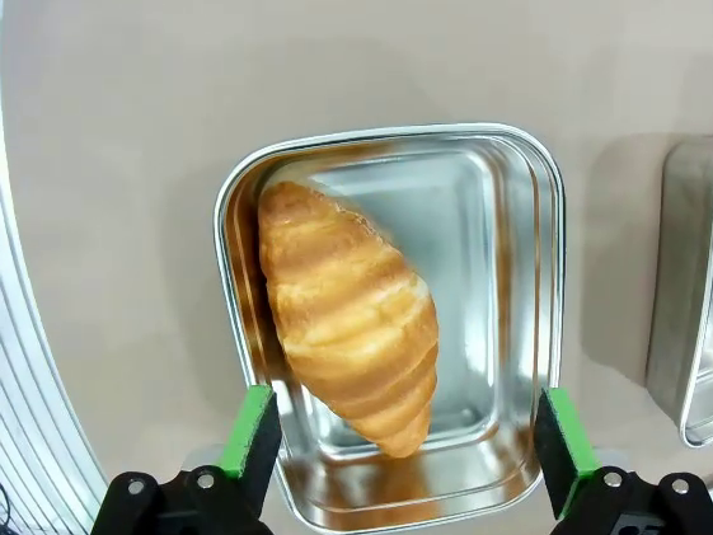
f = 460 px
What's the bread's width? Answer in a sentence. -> The real-world width of the bread is close to 6.6 cm.
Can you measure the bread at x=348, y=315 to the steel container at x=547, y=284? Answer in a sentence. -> In the real scene, the bread and the steel container are separated by 8.1 cm, point to point.
